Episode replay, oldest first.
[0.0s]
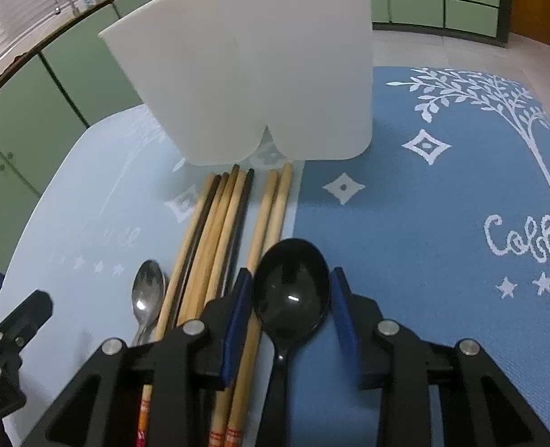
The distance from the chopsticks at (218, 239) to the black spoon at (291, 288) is 2.4 in.
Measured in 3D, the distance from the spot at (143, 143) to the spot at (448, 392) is 11.6 in.
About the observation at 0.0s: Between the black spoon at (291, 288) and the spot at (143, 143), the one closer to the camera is the black spoon at (291, 288).
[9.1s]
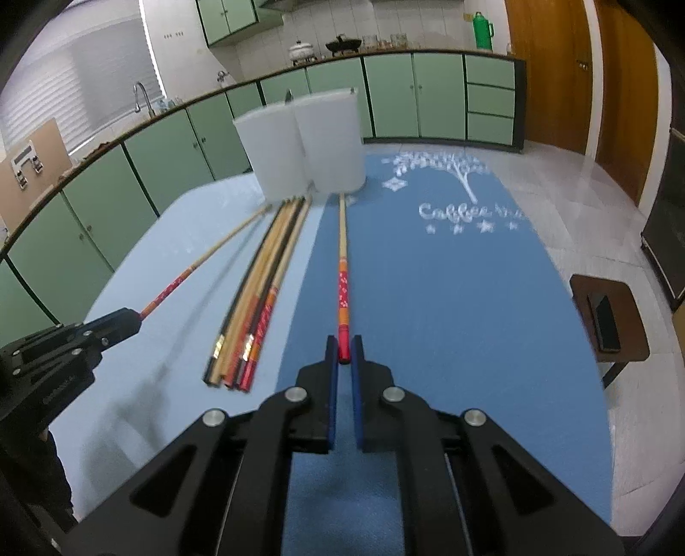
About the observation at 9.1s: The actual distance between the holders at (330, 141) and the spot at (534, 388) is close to 11.8 in.
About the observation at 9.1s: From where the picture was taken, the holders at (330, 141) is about 10.5 in away.
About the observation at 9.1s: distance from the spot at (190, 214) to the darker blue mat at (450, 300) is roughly 16.2 in
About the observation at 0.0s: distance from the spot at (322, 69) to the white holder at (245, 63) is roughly 1.6 in
